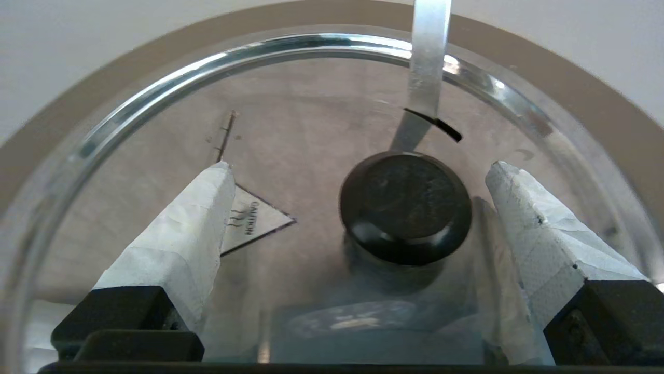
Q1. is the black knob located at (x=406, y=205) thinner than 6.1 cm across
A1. yes

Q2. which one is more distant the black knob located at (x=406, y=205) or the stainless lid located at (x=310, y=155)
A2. The stainless lid is more distant.

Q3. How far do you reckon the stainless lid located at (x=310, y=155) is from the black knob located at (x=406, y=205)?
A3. About 5.8 cm apart.

